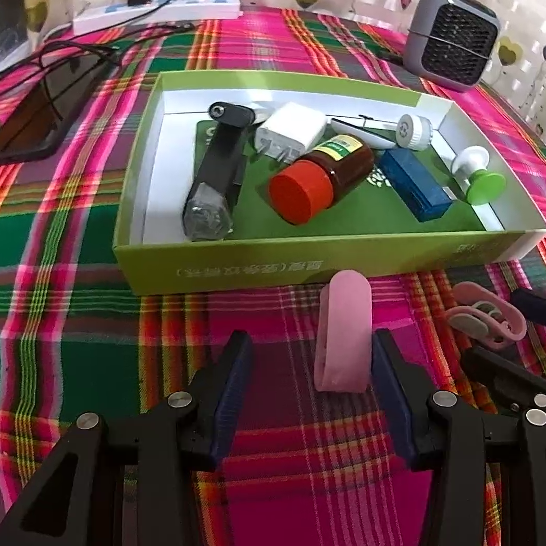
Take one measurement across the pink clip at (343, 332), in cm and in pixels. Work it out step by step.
True size ≈ 4.8 cm
Edge pixels: (341, 393), (346, 269)
Size in the image = √((346 - 341)² + (393 - 269)²) = 124 px
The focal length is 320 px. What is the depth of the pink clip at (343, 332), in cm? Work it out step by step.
Depth = focal length · true size / size in the image = 320 · 4.8 / 124 = 12.4 cm
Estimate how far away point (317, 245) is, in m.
0.12
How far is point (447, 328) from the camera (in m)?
0.15
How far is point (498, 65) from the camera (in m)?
0.57
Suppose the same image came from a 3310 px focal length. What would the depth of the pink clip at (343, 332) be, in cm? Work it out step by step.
Depth = focal length · true size / size in the image = 3310 · 4.8 / 124 = 128.1 cm
